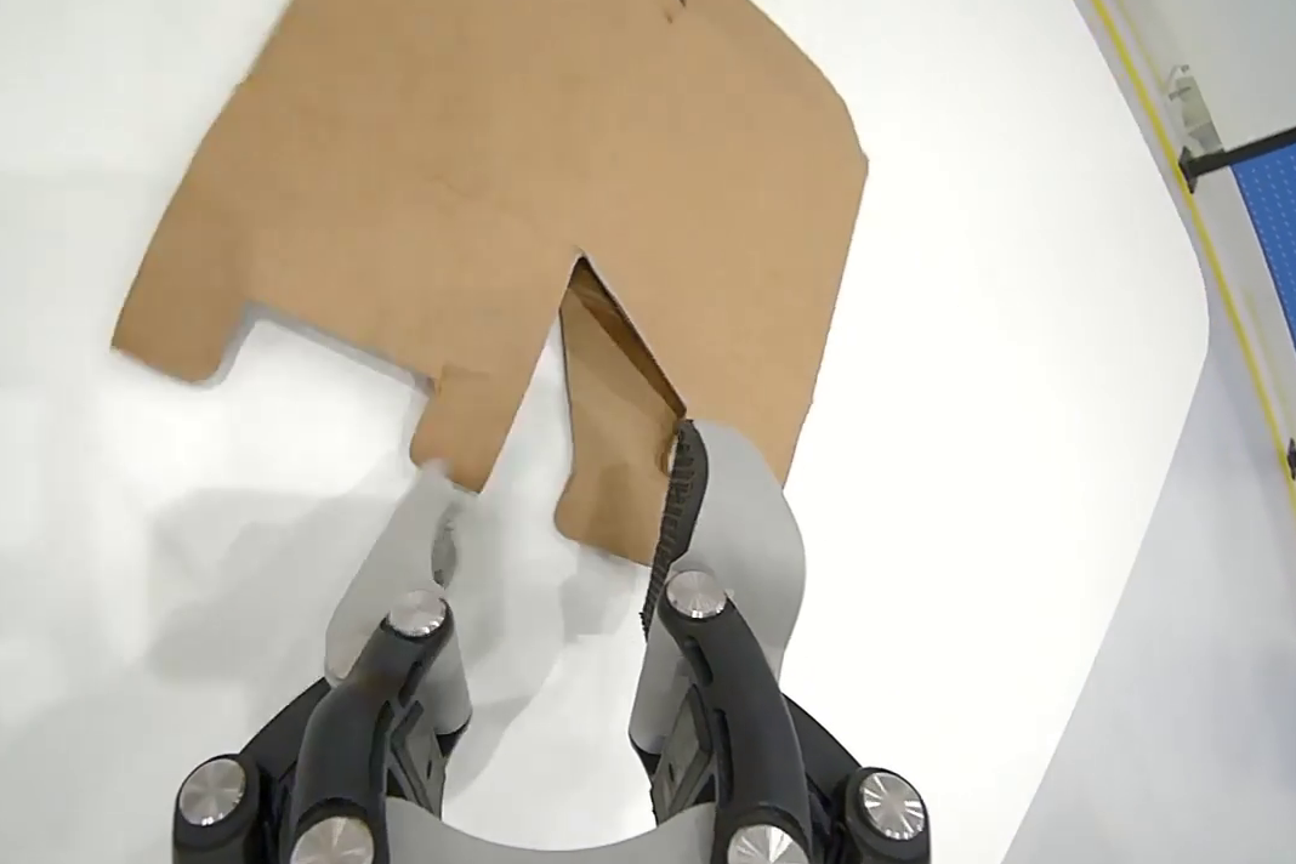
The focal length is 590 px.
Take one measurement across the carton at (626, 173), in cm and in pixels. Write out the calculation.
Actual size ~ 17.9 cm
Edges: (269, 40), (846, 255)
Apparent size = sqrt((846 - 269)**2 + (255 - 40)**2) = 616 px
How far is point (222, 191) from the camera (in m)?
0.125
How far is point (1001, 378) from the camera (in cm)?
23.7
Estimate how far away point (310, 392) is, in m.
0.130
